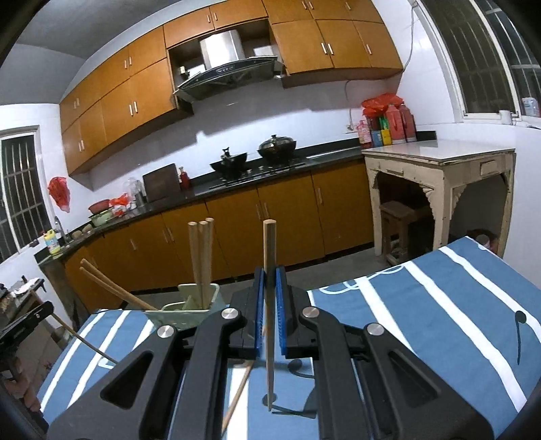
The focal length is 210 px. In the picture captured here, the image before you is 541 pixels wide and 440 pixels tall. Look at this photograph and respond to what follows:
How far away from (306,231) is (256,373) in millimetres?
1276

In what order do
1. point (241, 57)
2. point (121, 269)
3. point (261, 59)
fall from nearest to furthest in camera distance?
point (261, 59), point (241, 57), point (121, 269)

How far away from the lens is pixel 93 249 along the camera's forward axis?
4.410ft

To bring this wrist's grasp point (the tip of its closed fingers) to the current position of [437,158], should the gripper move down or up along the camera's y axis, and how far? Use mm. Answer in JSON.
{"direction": "up", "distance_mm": 258}

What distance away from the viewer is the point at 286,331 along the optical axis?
0.069 metres

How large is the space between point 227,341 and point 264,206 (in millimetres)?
1380

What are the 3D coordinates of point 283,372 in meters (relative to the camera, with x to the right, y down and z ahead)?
(0.021, 0.240, 0.264)

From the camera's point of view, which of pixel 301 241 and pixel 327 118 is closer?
pixel 301 241

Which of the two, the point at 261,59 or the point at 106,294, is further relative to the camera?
the point at 106,294

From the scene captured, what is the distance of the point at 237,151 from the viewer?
73.18 inches

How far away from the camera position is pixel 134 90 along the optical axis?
128.8 centimetres

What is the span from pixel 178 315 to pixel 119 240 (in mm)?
1761

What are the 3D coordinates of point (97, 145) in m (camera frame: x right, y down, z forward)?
(-1.700, -0.732, 1.432)

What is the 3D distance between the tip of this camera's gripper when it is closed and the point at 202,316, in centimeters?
17.6

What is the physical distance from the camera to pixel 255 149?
185.2 cm

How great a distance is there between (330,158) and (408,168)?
0.711 m

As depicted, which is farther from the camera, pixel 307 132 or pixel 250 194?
pixel 307 132

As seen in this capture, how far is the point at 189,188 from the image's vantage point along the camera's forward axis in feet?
6.023

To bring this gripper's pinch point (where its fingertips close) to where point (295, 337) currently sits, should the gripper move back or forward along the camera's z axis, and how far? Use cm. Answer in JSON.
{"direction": "back", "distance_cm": 6.2}

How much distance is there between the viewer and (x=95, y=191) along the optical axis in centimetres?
194.2

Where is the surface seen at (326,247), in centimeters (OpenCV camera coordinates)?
(42.8, 21.4, 155.4)

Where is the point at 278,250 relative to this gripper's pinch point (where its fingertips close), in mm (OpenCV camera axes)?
(60, 197, 1423)

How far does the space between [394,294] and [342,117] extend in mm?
1854

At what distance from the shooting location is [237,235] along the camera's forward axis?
150.8 centimetres

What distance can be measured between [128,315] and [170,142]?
181.5cm

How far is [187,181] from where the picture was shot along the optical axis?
6.152 ft

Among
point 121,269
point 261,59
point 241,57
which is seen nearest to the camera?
point 261,59
